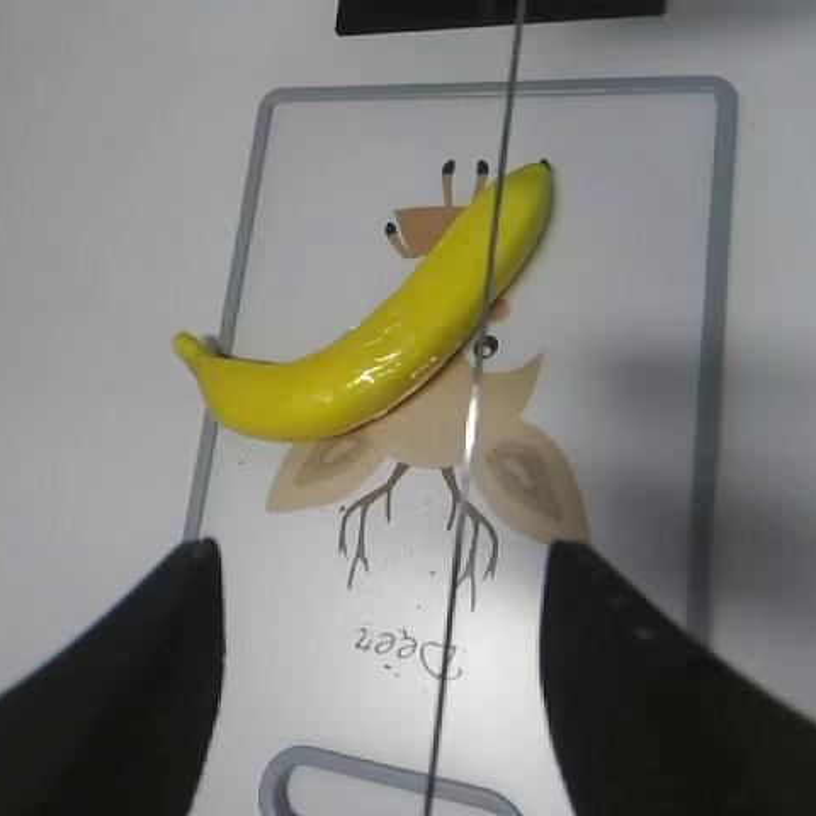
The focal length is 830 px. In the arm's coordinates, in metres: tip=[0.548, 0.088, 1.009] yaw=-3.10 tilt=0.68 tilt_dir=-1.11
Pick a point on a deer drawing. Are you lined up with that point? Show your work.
Deer drawing: pixel (524, 476)
Where the gripper would land if lowered vertically: (553, 602)
Gap right in the image ≈ -0.009 m
Gap up in the image ≈ 0.049 m
Image right, in the arm's axes = (cos(yaw), sin(yaw)) = (cos(-3.10), sin(-3.10)) = (-0.999, -0.042)
Image up, in the arm's axes = (-sin(yaw), cos(yaw)) = (0.042, -0.999)
Move = gap right · image right + gap up · image up = -0.009 · (-0.999, -0.042) + 0.049 · (0.042, -0.999) = (0.011, -0.049) m
Target = tip + move = (0.548, 0.088) + (0.011, -0.049) = (0.559, 0.039) m
Distance to move = √(0.011² + (-0.049)²) = 0.050 m
Lined up (within 0.02 m)? 0.050 ≥ 0.02, so no
